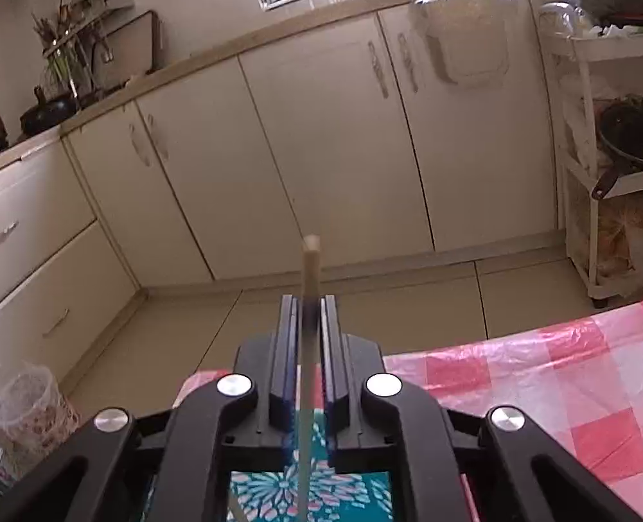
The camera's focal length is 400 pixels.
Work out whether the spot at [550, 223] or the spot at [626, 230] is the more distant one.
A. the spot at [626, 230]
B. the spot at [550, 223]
B.

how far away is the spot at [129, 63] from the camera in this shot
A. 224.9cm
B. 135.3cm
B.

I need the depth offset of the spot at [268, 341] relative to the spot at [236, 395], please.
2.1cm

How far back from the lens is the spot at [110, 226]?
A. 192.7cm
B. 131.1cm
B.

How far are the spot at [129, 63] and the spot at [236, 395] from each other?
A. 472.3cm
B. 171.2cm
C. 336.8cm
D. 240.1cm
B.

